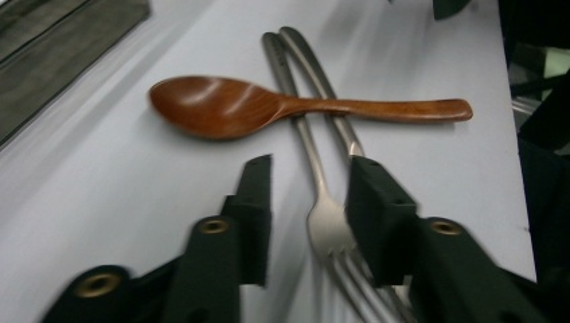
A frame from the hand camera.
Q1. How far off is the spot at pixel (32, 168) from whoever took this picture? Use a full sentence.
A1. From the viewpoint of this photo, the spot at pixel (32, 168) is 13.8 cm away.

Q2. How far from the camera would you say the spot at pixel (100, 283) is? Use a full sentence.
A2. The range from the camera to the spot at pixel (100, 283) is 5.6 cm.

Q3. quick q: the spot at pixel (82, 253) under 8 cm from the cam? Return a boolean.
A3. false

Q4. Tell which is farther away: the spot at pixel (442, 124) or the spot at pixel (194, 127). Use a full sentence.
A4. Ranking the spot at pixel (442, 124) and the spot at pixel (194, 127) by depth, the farther comes out as the spot at pixel (442, 124).

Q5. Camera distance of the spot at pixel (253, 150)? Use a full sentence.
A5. The camera is separated from the spot at pixel (253, 150) by 15.8 cm.

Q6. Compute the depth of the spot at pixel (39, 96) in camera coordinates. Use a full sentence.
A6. The distance from the camera to the spot at pixel (39, 96) comes out to 14.8 cm.

